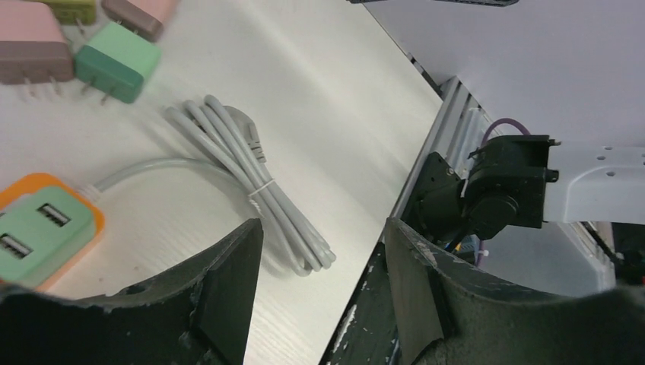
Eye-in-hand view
**Looking from the camera, how much further away is the surface at (591,141) than the surface at (179,122)? Round it.**
Around 31 cm.

**Does the gap between the lens and the surface at (204,141) exceed 20 cm?**
Yep.

**How much extra distance from the camera does the green plug at (38,228) have compared with the surface at (434,279)? Round it.**
Around 6 cm.

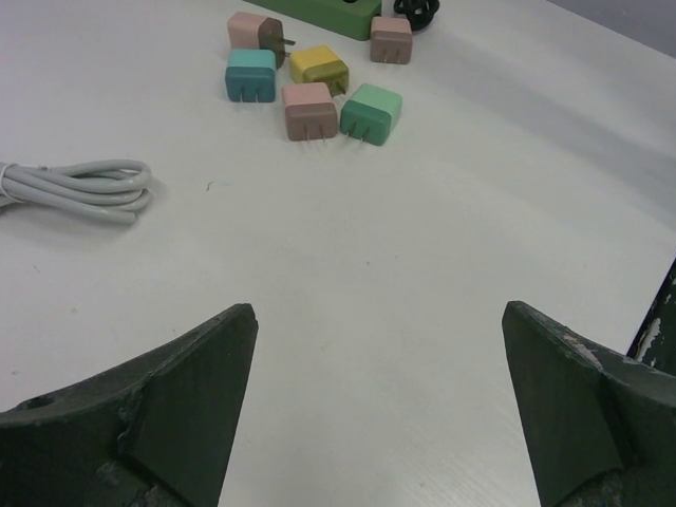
**Looking from the camera, how much further away is the surface at (254,56) than the surface at (344,329)? Round it.**
Around 12 cm.

**Does the gap between the lens and the surface at (86,188) exceed 45 cm?**
Nope.

**How much extra distance from the camera does the surface at (640,78) have compared with the surface at (429,247)? Round it.**
Around 14 cm.

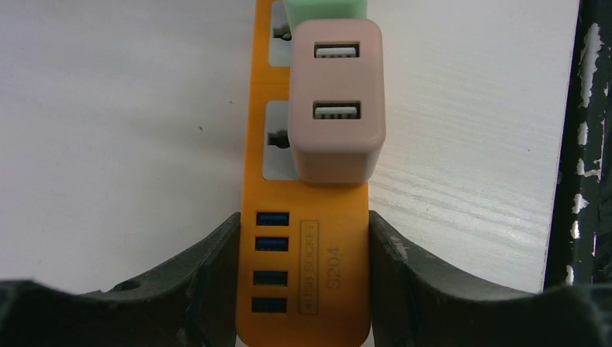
**Looking from the camera, how much further away is the tabletop at (93,105) than the pink plug at (335,98)? Round it.**
Around 9 cm.

**Does the gap between the lens and the surface at (95,73) exceed 26 cm?**
Nope.

**How much extra distance from the camera does the surface at (594,131) have compared with the orange power strip at (305,293)? Round it.**
Around 4 cm.

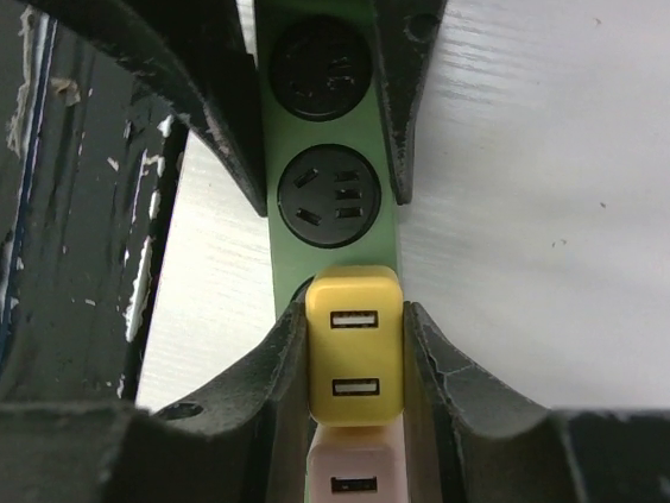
**Looking from the camera, how much further away is the surface at (504,173) than the surface at (307,383)? Round it.**
Around 10 cm.

**Does the gap between the lens and the surface at (321,414) exceed 8.2 cm?**
Yep.

**How much extra distance from the camera does the surface at (564,240) have compared with the pink plug at (355,490)? Round it.**
Around 6 cm.

